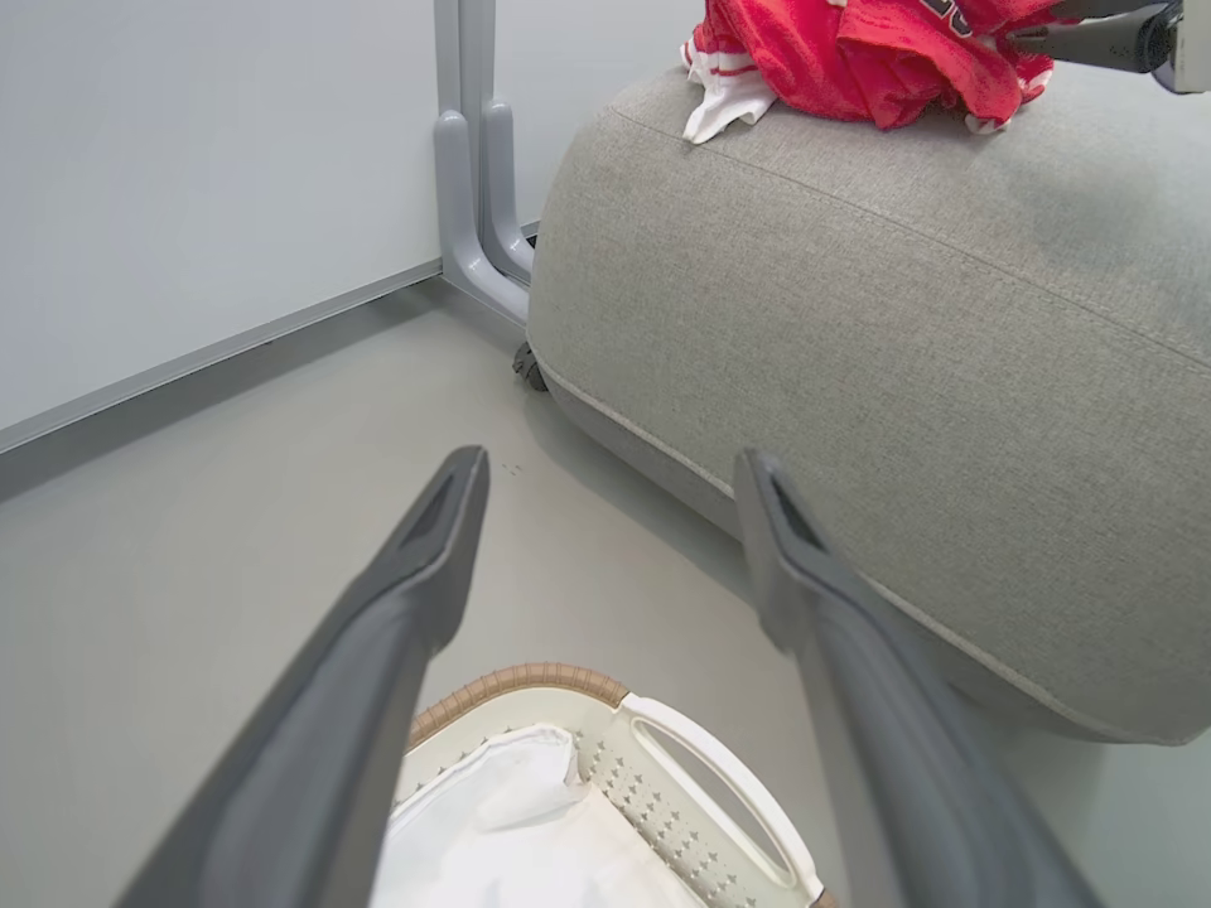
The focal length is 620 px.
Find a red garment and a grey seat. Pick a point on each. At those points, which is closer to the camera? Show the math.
Red garment: pixel (871, 58), depth ~ 35.7 cm
Grey seat: pixel (1038, 325), depth ~ 30.5 cm
Compare the depths: 30.5 < 35.7
Closer: grey seat
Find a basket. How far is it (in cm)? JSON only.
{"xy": [618, 723], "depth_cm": 30.9}
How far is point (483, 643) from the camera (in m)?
0.468
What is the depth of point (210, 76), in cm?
44.6
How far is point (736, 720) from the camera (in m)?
0.451
